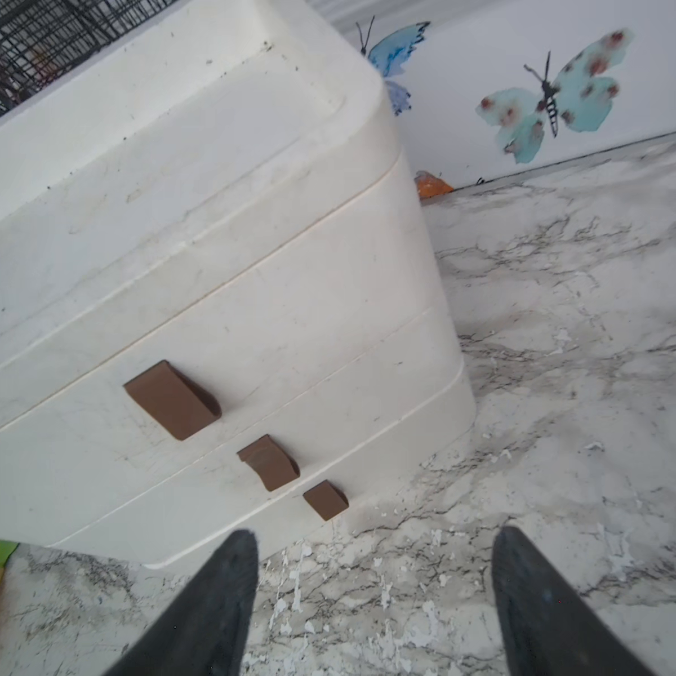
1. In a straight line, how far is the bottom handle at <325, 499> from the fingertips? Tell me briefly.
The gap between the jaw tips and the bottom handle at <325, 499> is about 19.0 centimeters.
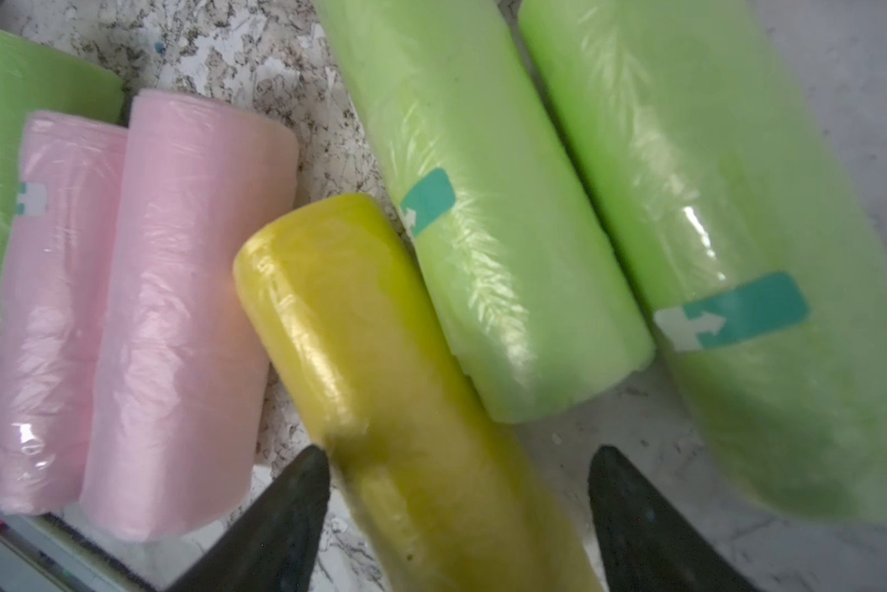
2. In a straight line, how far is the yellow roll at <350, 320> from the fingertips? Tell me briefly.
The gap between the jaw tips and the yellow roll at <350, 320> is about 4.4 centimeters.
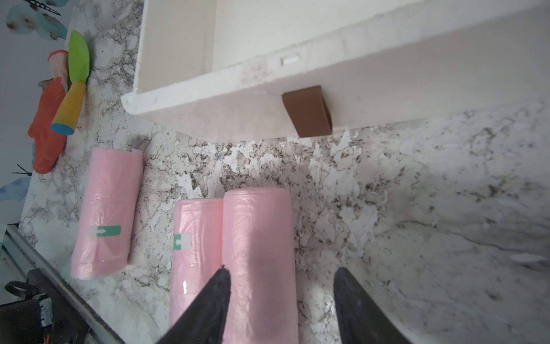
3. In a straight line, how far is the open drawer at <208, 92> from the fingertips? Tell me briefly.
The gap between the jaw tips and the open drawer at <208, 92> is about 9.7 centimeters.
